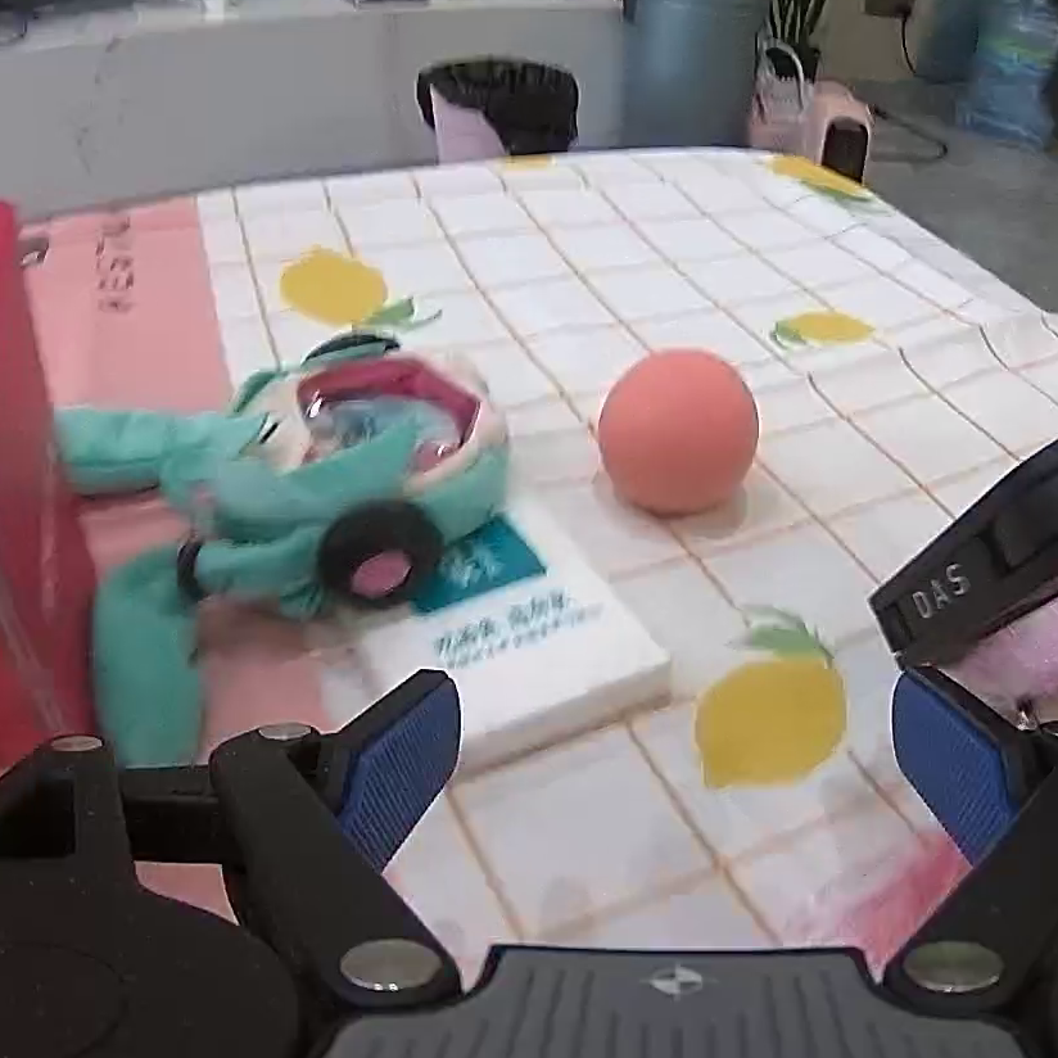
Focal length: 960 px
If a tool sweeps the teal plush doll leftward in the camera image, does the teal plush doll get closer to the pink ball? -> no
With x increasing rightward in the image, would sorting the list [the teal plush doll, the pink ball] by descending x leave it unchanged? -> no
